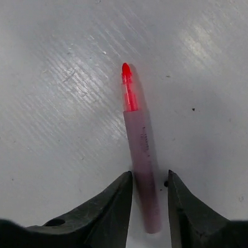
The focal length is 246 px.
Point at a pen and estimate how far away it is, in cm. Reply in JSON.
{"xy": [140, 143], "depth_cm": 13.9}
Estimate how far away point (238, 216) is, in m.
0.153
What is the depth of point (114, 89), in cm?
14.0
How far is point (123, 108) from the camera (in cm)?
14.2
